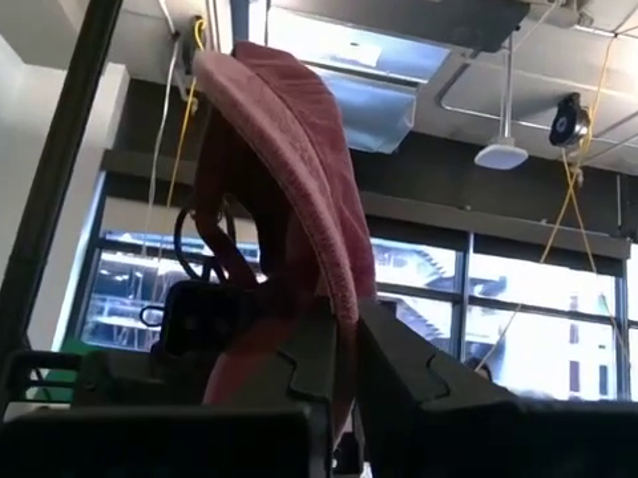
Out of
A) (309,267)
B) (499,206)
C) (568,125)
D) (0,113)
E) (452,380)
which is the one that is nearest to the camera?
(452,380)

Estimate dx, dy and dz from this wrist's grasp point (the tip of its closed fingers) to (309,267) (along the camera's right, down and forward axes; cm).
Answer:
(-1.0, -1.1, 0.8)

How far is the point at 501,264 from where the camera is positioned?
370.0 cm

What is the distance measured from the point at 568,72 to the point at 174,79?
9.618 feet

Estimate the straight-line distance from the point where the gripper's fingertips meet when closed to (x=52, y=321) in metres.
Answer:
3.283

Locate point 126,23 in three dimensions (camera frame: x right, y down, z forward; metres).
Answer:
(-1.378, -1.546, 3.037)

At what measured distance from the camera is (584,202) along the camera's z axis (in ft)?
12.619

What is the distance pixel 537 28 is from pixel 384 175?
1490 millimetres

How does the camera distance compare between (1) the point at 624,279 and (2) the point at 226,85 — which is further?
(1) the point at 624,279

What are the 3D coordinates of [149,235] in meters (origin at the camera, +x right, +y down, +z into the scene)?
(-1.315, -0.025, 3.304)

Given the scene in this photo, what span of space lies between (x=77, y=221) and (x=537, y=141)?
12.133 feet

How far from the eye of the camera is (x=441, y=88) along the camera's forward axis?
10.847 ft

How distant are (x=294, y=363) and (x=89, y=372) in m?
0.181

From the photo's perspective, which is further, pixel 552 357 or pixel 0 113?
pixel 552 357

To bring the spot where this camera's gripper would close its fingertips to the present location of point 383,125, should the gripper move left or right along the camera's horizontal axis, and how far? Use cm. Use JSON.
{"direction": "right", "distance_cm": 49.9}

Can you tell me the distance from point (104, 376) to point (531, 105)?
3751 mm

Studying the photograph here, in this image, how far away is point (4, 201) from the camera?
8.880 feet

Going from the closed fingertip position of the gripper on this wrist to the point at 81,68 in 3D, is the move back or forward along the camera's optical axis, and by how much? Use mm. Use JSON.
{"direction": "forward", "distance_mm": 588}

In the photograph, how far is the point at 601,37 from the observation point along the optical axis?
8.911 feet

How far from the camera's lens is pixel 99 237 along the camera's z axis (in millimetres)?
3258

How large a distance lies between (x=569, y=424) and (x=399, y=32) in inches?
117.53

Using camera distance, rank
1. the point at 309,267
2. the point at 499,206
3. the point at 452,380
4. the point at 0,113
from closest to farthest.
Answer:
the point at 452,380, the point at 309,267, the point at 0,113, the point at 499,206

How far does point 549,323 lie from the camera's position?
362.9 centimetres

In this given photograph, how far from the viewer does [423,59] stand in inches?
113.38

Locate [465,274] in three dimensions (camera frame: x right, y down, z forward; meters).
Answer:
(1.226, 0.296, 3.653)

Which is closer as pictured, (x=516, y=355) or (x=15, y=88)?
(x=15, y=88)

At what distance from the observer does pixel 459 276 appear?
365.6 centimetres
